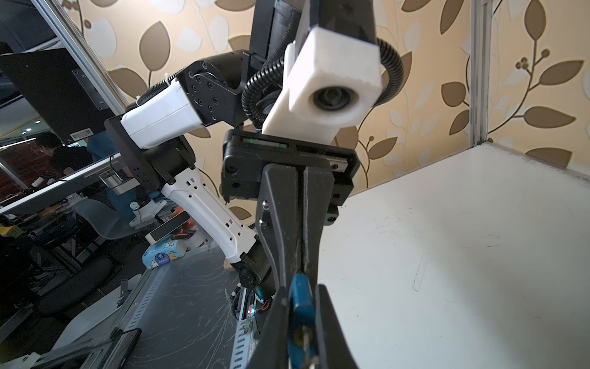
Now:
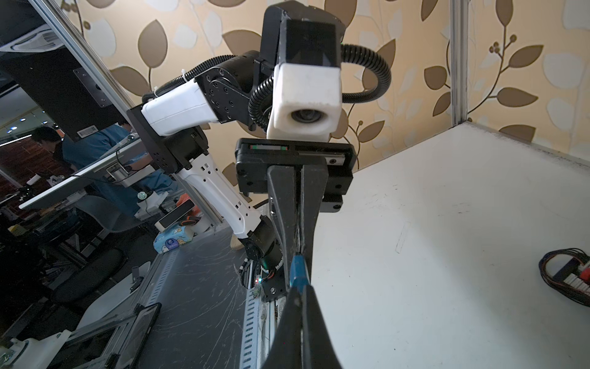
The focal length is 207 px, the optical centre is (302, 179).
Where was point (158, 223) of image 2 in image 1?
[149, 235]
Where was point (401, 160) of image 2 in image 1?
[415, 180]
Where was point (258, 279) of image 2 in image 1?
[251, 310]
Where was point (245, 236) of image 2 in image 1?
[238, 259]
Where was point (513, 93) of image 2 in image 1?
[544, 113]
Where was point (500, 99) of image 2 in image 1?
[527, 119]
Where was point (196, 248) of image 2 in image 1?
[188, 265]
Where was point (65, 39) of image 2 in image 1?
[64, 38]
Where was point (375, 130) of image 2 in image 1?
[387, 147]
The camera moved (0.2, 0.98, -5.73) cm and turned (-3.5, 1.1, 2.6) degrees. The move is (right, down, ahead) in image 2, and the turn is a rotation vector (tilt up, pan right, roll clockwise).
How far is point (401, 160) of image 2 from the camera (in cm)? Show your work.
Match in image 1: (415, 180)
Lens distortion: small
Corrected for the turn = (415, 180) rotated by (3.5, -1.1, -2.6) degrees = (410, 162)
Shift in x = 410 - 401 = 9 px, too small to triangulate
Depth by eye ≈ 72.0 cm
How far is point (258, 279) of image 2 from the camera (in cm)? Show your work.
Match in image 1: (251, 310)
Lens distortion: small, but non-square pixels can throw off triangulation
Depth by eye ≈ 54.1 cm
